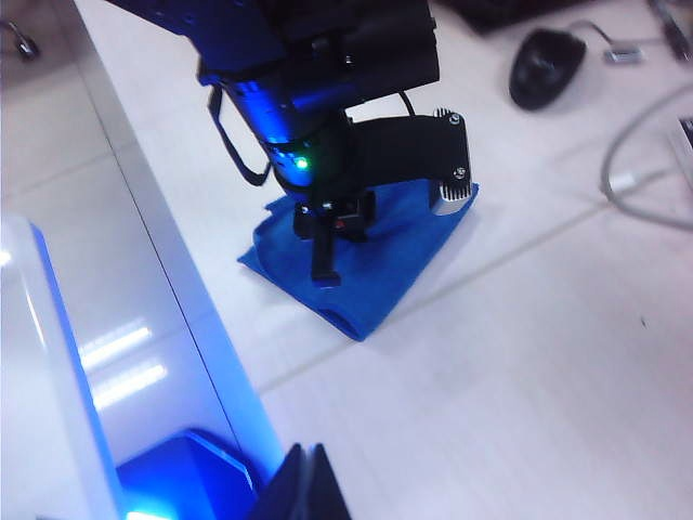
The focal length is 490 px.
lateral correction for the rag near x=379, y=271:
Right
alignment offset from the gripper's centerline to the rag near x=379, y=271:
Right by 3 centimetres and down by 14 centimetres
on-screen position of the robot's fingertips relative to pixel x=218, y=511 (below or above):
Above
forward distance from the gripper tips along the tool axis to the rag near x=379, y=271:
28 centimetres
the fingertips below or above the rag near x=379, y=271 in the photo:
Below
